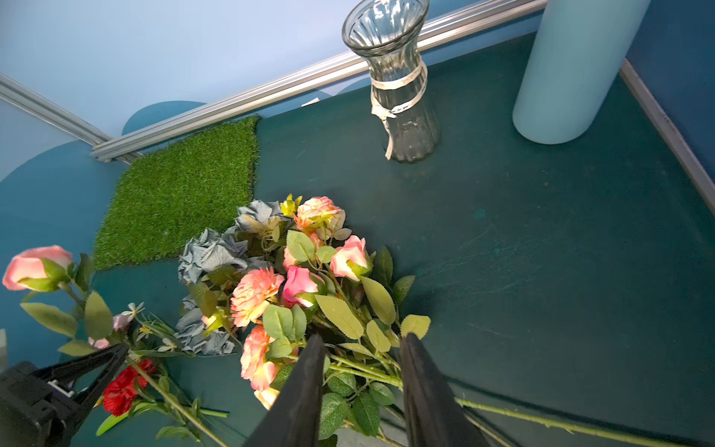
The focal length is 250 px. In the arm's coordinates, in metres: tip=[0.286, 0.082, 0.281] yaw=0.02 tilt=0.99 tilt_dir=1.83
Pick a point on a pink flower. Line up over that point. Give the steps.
Pink flower: at (259, 284)
Where the gripper would land: (432, 355)
Offset right in the picture ≈ -0.199 m
Offset up in the picture ≈ 0.074 m
Picture right, in the arm's axes = (cos(yaw), sin(yaw)) = (cos(0.02), sin(0.02)) = (1.000, 0.020)
Picture up, in the arm's axes = (-sin(yaw), cos(yaw)) = (-0.020, 1.000)
Move = offset right × picture right + offset up × picture up = -0.199 × (1.000, 0.020) + 0.074 × (-0.020, 1.000) = (-0.200, 0.070) m
New position = tip + move = (0.286, 0.082) + (-0.200, 0.070) = (0.086, 0.152) m
Distance to move = √((-0.200)² + 0.070²) = 0.212 m
Lined up before the move (within 0.02 m)? 0.212 ≥ 0.02, so no
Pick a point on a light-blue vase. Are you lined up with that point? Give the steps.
Light-blue vase: at (587, 31)
Where the gripper would land: (432, 355)
Offset right in the picture ≈ 0.191 m
Offset up in the picture ≈ 0.256 m
Picture right, in the arm's axes = (cos(yaw), sin(yaw)) = (cos(0.02), sin(0.02)) = (1.000, 0.020)
Picture up, in the arm's axes = (-sin(yaw), cos(yaw)) = (-0.020, 1.000)
Move = offset right × picture right + offset up × picture up = 0.191 × (1.000, 0.020) + 0.256 × (-0.020, 1.000) = (0.186, 0.260) m
New position = tip + move = (0.286, 0.082) + (0.186, 0.260) = (0.472, 0.342) m
Distance to move = √(0.186² + 0.260²) = 0.320 m
Lined up (within 0.02 m)? 0.320 ≥ 0.02, so no
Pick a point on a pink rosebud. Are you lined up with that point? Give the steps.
Pink rosebud: at (299, 283)
Where the gripper would land: (432, 355)
Offset right in the picture ≈ -0.158 m
Offset up in the picture ≈ 0.080 m
Picture right, in the arm's axes = (cos(yaw), sin(yaw)) = (cos(0.02), sin(0.02)) = (1.000, 0.020)
Picture up, in the arm's axes = (-sin(yaw), cos(yaw)) = (-0.020, 1.000)
Move = offset right × picture right + offset up × picture up = -0.158 × (1.000, 0.020) + 0.080 × (-0.020, 1.000) = (-0.160, 0.077) m
New position = tip + move = (0.286, 0.082) + (-0.160, 0.077) = (0.126, 0.159) m
Distance to move = √((-0.160)² + 0.077²) = 0.178 m
Lined up (within 0.02 m)? 0.178 ≥ 0.02, so no
